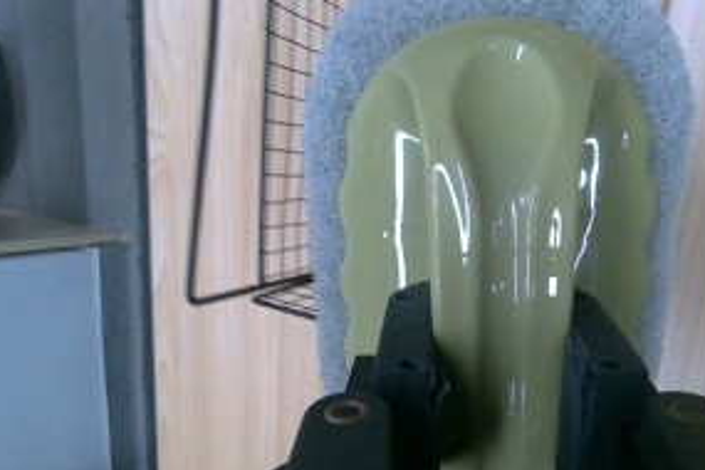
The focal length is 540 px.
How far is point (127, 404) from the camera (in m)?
1.402
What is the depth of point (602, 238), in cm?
9.7
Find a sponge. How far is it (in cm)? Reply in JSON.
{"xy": [379, 25], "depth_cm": 9.6}
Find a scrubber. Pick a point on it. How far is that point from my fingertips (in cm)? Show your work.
Where the fingertips would meet: at (479, 332), depth: about 11.4 cm
Scrubber: at (500, 112), depth: about 7.9 cm
Ahead = object depth - fingertip depth = 7.9 - 11.4 = -3.5 cm
Right of the fingertips: about 0.0 cm
Down from the fingertips: about -3.5 cm
Straight-line distance = sqrt(ahead^2 + right^2 + down^2) = sqrt((-3.5)^2 + 0.0^2 + (-3.5)^2) = 4.9 cm
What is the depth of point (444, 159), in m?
0.080
